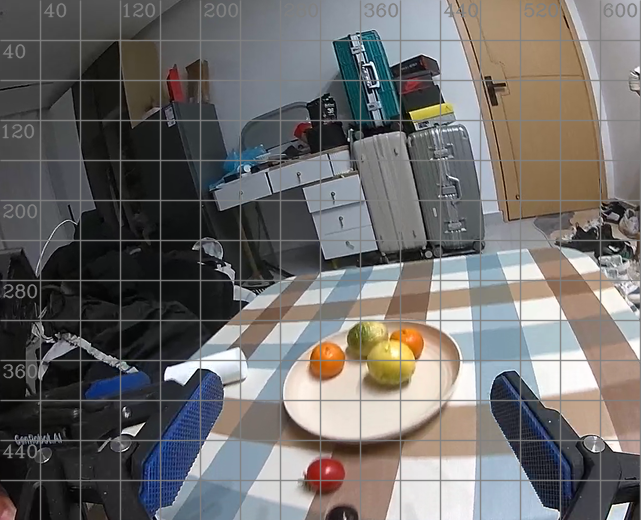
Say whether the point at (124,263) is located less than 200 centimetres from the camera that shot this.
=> Yes
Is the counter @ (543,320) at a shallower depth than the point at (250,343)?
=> Yes
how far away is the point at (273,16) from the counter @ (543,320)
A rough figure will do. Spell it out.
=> Two hundred eighty-one centimetres
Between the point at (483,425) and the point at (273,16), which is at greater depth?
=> The point at (273,16)
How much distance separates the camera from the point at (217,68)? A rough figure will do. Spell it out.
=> Two hundred thirty-eight centimetres
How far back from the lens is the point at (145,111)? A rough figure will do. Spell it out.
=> Two hundred thirty-six centimetres
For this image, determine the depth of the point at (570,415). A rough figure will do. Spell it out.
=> Twenty-one centimetres
